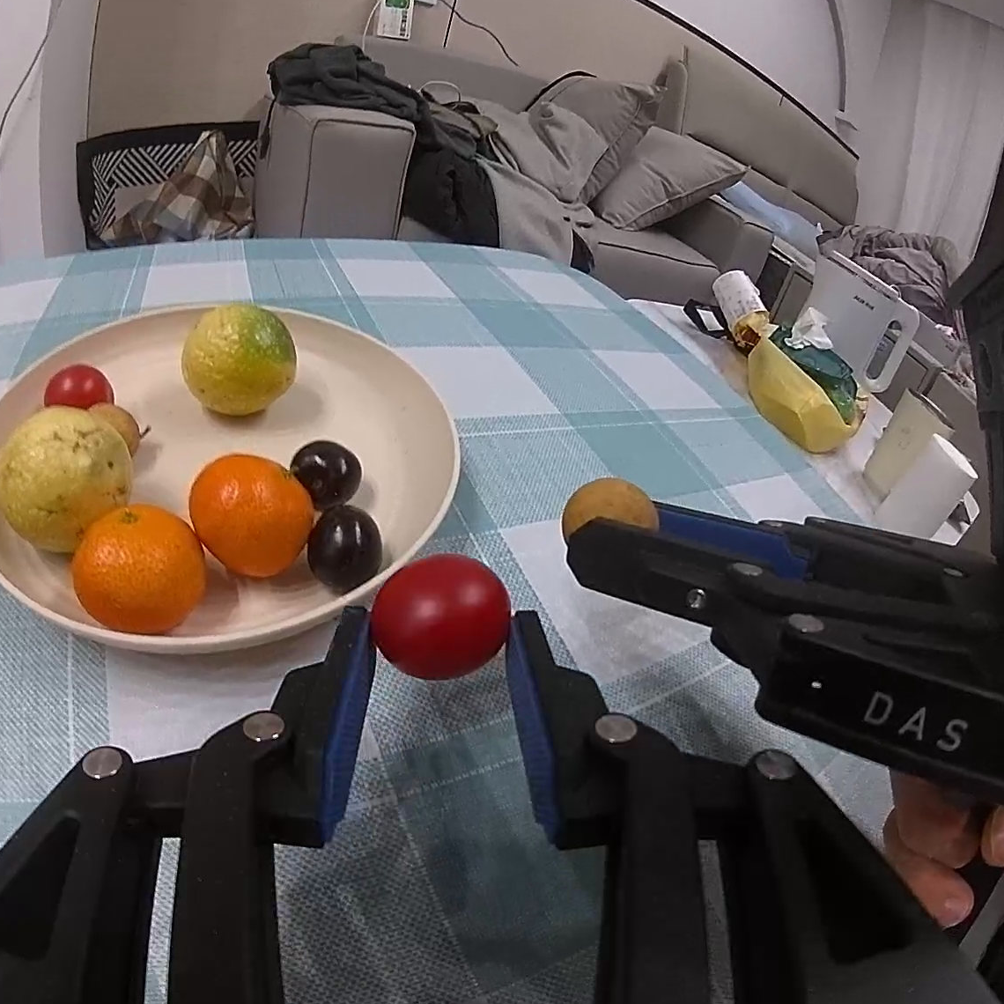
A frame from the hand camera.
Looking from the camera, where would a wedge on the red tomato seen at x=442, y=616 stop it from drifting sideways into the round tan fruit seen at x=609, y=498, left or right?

right

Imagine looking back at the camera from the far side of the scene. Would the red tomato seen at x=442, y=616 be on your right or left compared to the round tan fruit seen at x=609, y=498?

right

